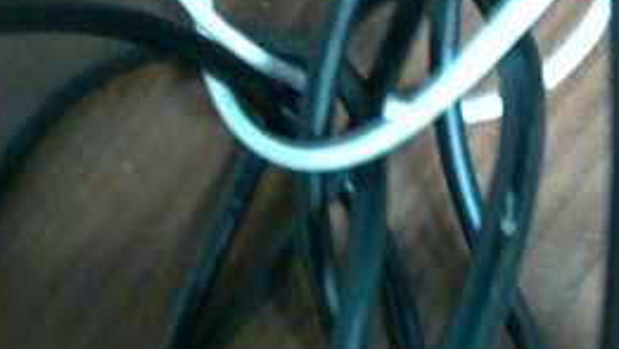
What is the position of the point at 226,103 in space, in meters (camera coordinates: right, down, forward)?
(-0.013, -0.011, 0.131)

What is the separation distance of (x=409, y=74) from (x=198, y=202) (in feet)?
0.14

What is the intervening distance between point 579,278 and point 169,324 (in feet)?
0.22

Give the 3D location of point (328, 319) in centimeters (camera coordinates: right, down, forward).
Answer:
(0.3, 2.3, 12.3)

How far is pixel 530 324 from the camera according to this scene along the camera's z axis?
0.396 ft

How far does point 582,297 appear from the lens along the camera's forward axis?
12.2cm

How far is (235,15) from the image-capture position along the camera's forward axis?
140 mm

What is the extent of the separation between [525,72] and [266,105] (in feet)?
0.14

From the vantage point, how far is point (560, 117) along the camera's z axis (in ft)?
0.42

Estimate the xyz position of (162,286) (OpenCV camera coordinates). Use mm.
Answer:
(-24, 19, 131)

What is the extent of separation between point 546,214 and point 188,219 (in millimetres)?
60

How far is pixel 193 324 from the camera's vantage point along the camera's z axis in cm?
12.8

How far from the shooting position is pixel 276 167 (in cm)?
13.3

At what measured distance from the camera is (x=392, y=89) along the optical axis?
124 mm

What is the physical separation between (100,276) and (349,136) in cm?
4.8

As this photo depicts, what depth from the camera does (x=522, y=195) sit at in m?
0.12

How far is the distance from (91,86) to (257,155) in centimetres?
3.2

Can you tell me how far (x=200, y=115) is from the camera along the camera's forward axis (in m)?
0.14
